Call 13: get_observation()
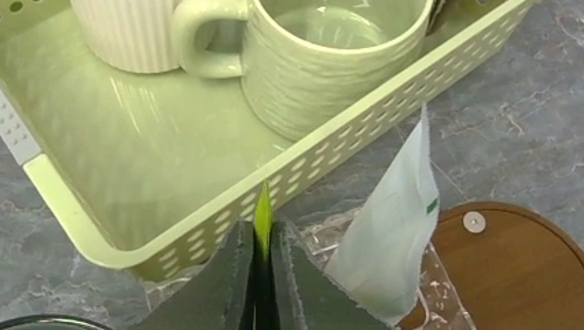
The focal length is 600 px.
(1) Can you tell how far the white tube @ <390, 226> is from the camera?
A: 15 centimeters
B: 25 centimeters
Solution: A
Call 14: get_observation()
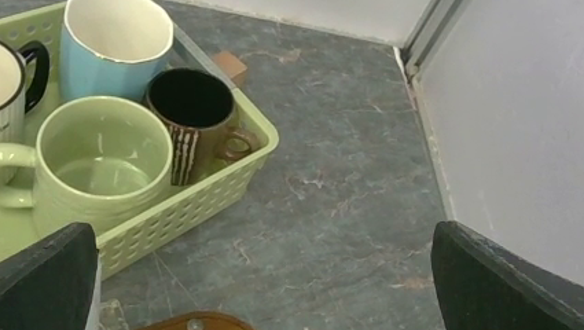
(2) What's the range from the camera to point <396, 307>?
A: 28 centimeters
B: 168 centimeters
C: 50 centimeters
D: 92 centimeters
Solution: C
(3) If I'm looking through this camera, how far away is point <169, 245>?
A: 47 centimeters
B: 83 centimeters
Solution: A
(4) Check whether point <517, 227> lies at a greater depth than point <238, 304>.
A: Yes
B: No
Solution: A
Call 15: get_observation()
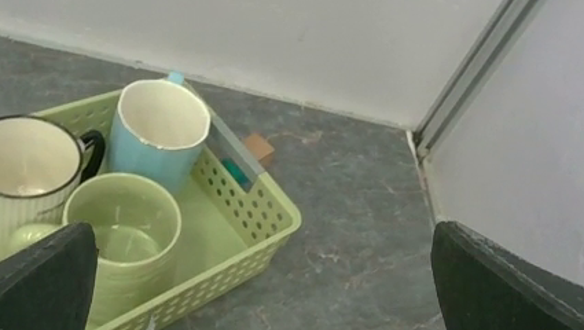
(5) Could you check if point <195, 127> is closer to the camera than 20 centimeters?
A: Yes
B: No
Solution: B
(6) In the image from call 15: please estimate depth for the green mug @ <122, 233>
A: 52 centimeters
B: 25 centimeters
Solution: A
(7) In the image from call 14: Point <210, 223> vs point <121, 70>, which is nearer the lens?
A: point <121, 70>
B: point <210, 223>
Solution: A
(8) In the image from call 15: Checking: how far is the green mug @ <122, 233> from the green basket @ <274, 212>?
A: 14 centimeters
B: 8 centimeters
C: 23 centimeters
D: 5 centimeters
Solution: A
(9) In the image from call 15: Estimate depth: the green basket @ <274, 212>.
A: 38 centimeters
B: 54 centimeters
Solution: B
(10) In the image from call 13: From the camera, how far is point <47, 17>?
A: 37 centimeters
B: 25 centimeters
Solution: A
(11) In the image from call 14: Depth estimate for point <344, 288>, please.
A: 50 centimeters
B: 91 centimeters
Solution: A
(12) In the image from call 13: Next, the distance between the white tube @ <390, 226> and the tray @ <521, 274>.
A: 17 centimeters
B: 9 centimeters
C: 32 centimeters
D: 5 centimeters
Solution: A
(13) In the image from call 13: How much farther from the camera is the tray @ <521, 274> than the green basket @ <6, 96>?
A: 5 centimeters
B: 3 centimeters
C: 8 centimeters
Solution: A
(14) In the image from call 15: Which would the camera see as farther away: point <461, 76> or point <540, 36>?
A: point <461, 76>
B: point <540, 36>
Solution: A
